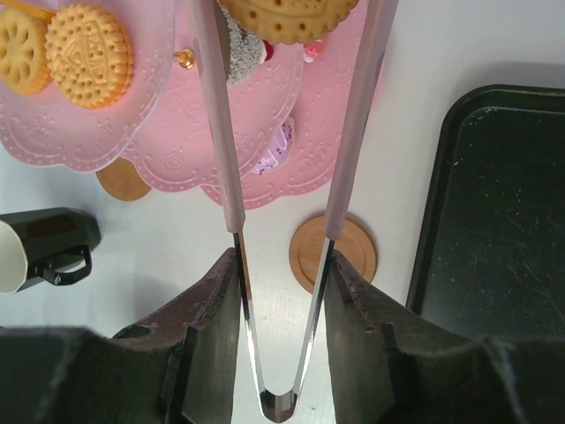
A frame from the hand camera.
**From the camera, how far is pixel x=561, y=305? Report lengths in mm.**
Roughly 320 mm

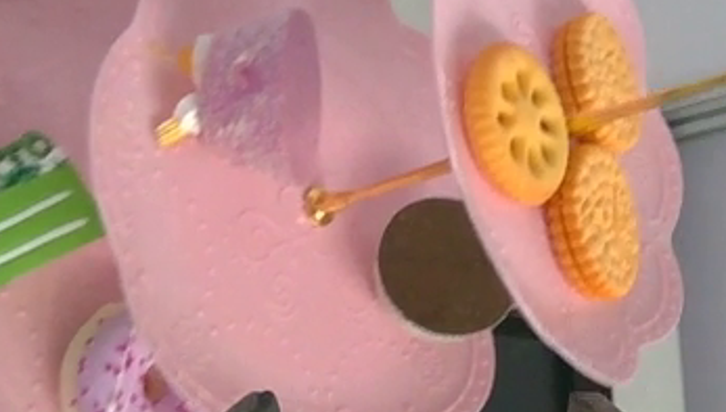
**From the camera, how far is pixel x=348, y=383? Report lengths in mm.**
Roughly 326 mm

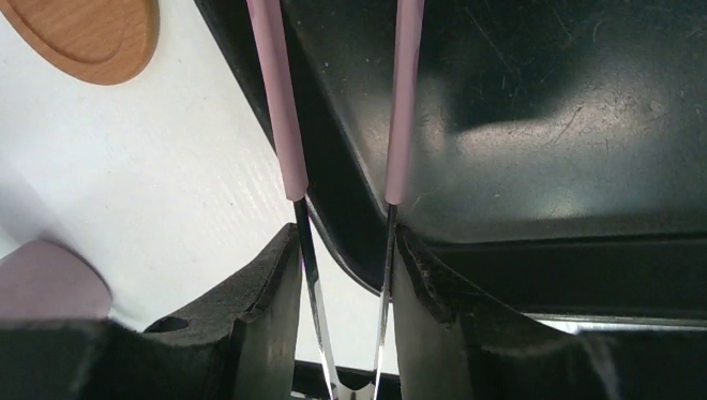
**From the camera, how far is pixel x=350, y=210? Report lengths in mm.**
Roughly 190 mm

